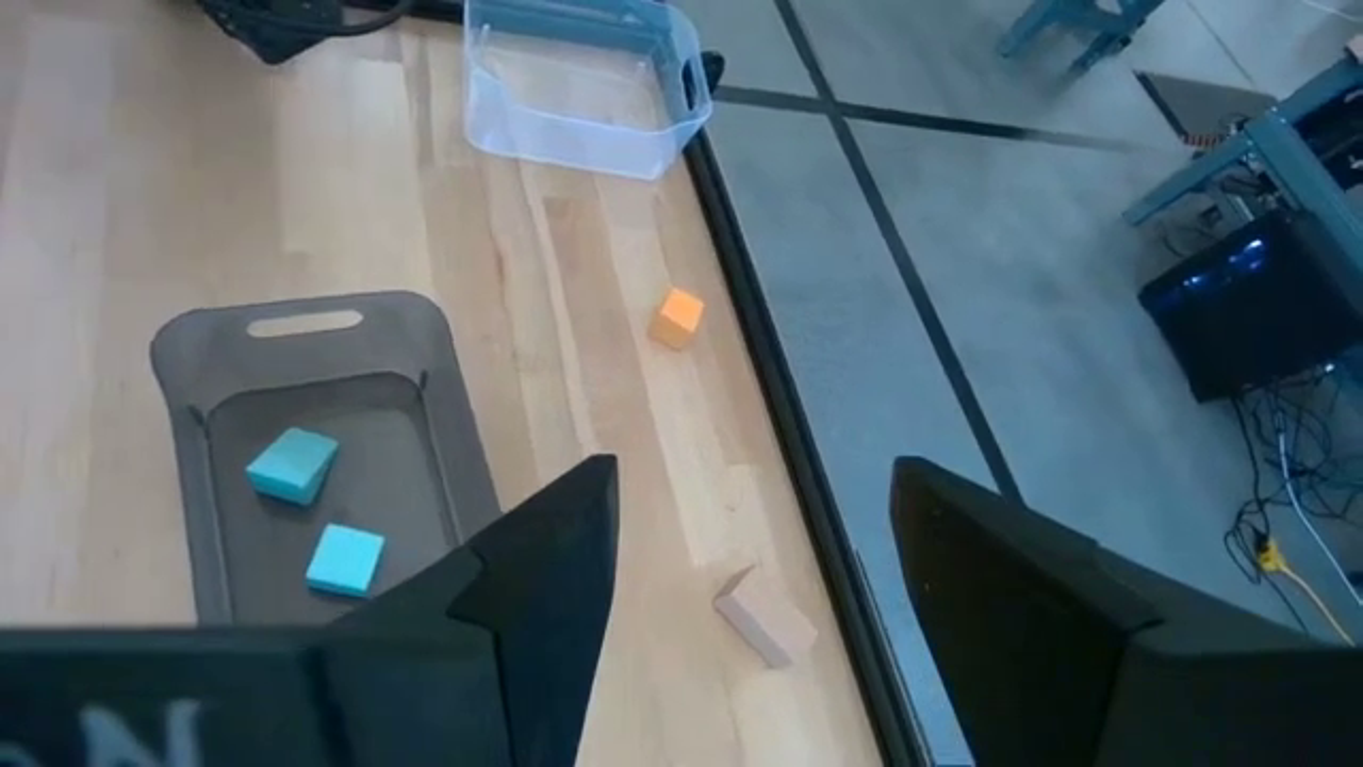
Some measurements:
<question>gripper aperture needed for the tan wood-coloured block at (754, 606), in inches? Return JSON.</question>
<answer>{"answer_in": 1.5}</answer>
<question>Length of the tan wood-coloured block at (754, 606) (longest side), in inches? Return JSON.</question>
<answer>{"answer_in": 2.7}</answer>
<question>Distance of the small teal block at (286, 471) from the lens, in inches? Return JSON.</question>
<answer>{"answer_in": 14.5}</answer>
